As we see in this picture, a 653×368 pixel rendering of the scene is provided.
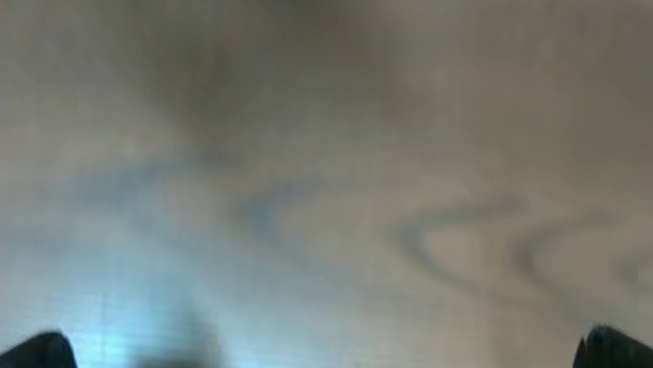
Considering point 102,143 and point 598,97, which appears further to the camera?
point 598,97

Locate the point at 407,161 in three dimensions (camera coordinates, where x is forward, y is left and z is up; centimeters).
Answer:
(38.5, -5.8, 1.6)

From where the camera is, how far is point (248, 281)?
1.165ft

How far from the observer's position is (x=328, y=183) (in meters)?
0.37

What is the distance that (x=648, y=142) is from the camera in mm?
437

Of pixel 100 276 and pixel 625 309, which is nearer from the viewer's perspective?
pixel 100 276

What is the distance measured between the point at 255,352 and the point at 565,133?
286mm

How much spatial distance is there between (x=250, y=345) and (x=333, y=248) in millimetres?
84

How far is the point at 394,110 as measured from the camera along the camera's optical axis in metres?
0.39

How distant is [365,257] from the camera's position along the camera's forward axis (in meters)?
0.38

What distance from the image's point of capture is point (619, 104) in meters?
0.43

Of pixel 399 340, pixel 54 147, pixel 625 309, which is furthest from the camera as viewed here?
pixel 625 309

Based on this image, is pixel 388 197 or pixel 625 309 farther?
pixel 625 309

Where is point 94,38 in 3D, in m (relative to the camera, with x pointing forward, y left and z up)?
(0.339, 0.149, 0.093)

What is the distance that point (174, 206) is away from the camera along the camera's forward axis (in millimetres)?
347

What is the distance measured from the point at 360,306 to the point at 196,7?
23.2 cm

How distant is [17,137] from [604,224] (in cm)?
42.7

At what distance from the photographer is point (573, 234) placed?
1.363 feet

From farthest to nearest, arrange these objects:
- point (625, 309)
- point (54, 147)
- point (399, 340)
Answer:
point (625, 309) > point (399, 340) > point (54, 147)

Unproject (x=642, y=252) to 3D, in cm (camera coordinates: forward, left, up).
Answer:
(43.0, -25.5, -5.5)

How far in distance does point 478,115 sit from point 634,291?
19.2 cm

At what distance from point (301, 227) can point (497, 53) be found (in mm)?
203

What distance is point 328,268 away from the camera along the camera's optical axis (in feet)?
1.21
